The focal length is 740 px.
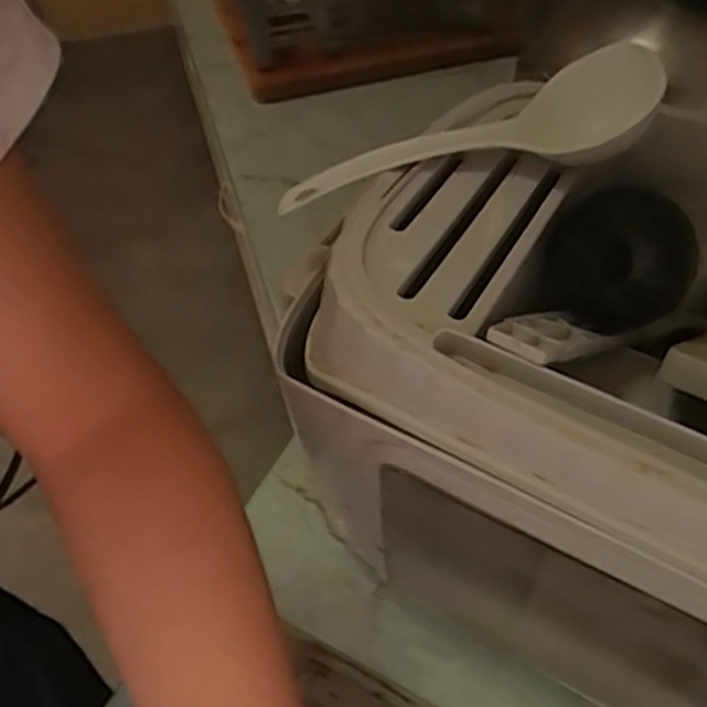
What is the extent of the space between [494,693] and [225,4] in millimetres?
800

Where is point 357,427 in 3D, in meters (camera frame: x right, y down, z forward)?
(0.002, 0.030, 0.303)

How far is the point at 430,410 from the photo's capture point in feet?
0.91

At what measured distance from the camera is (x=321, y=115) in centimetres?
76.6

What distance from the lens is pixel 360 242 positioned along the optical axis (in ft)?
1.06

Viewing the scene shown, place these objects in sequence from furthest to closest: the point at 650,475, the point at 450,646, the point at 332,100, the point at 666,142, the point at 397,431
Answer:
the point at 332,100 > the point at 450,646 > the point at 666,142 > the point at 397,431 > the point at 650,475

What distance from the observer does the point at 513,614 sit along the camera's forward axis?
368mm

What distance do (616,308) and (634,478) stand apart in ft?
0.33

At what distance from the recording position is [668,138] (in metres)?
0.35

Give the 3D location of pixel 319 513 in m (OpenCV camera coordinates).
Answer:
(-0.023, 0.108, 0.503)

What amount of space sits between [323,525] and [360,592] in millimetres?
53

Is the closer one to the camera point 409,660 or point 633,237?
point 633,237

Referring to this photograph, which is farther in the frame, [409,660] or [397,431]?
[409,660]

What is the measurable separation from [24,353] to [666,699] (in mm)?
321

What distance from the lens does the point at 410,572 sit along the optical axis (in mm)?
406

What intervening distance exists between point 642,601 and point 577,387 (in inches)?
3.31

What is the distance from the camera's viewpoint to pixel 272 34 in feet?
2.76

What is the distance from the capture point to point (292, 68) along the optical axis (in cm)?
80.9

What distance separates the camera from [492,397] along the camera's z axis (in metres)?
0.26

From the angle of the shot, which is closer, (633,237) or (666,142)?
(633,237)

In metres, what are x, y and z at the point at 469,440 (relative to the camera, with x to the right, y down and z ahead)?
(0.043, 0.032, 0.272)

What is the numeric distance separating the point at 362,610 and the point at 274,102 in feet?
1.85

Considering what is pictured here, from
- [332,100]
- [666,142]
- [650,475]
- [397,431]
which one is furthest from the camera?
[332,100]
